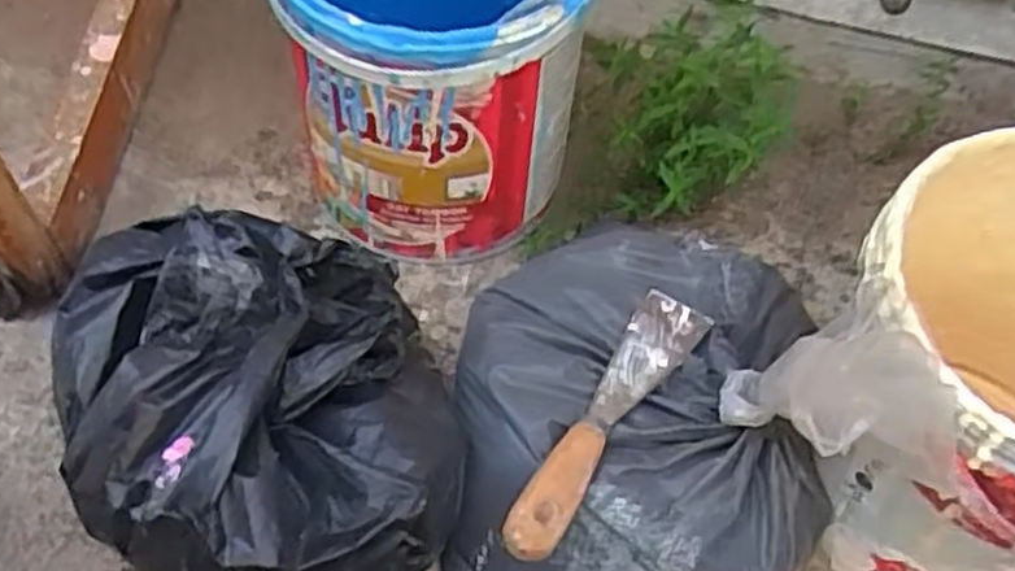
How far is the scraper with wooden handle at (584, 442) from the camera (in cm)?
48.8
